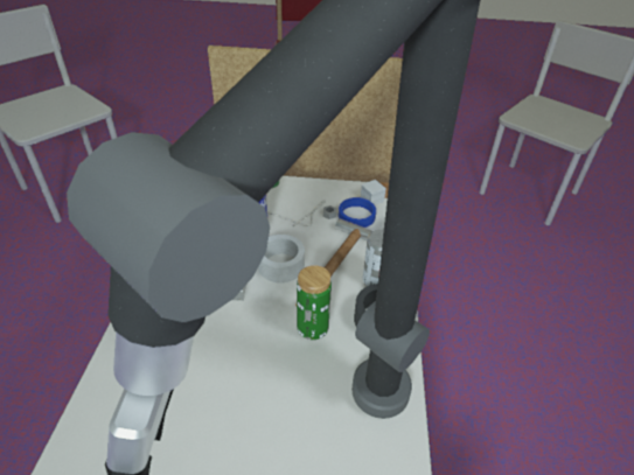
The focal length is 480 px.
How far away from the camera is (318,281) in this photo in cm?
83.7

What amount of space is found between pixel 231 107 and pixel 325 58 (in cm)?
6.4

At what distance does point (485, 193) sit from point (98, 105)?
81.09 inches

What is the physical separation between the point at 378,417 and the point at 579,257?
190.1 cm

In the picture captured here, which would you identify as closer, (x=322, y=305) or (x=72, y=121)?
(x=322, y=305)

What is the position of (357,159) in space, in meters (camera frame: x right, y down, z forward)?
(0.141, -0.269, 1.647)

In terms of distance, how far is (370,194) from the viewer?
47.59 inches

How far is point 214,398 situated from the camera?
32.83 inches

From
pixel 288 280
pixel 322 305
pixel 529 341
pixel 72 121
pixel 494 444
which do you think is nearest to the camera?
pixel 322 305

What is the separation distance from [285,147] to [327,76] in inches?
2.01

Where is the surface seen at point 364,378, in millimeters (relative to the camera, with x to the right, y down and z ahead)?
(82, 240, 827)

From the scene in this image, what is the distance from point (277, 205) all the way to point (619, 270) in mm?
1841

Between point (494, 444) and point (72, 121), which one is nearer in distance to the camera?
point (494, 444)

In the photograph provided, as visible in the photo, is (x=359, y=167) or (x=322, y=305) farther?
(x=359, y=167)

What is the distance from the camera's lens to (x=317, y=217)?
3.926 feet

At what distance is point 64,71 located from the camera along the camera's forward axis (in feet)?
8.013

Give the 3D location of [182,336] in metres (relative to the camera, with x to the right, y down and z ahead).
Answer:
(-0.081, 0.060, 0.297)

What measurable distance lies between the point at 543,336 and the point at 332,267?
1.312 metres

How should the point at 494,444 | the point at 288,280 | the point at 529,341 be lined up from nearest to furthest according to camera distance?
the point at 288,280, the point at 494,444, the point at 529,341

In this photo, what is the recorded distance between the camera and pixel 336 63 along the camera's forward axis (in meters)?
0.288

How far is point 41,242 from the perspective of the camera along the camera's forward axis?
7.529ft

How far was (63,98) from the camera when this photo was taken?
94.15 inches

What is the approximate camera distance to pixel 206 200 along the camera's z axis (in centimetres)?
23.3
